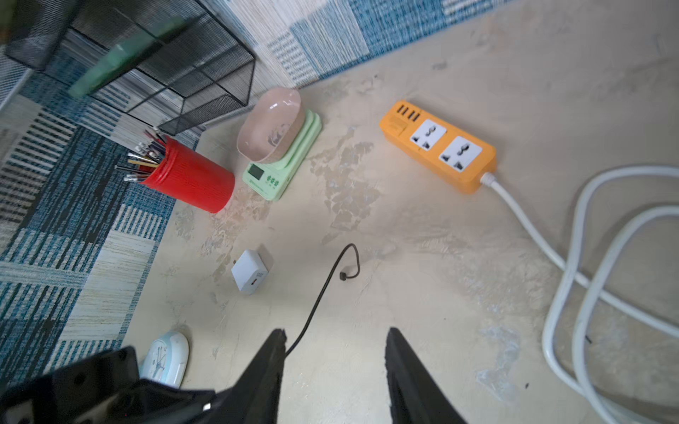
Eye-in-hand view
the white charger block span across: 5.9 centimetres
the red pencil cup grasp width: 10.0 centimetres
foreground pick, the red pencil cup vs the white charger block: the white charger block
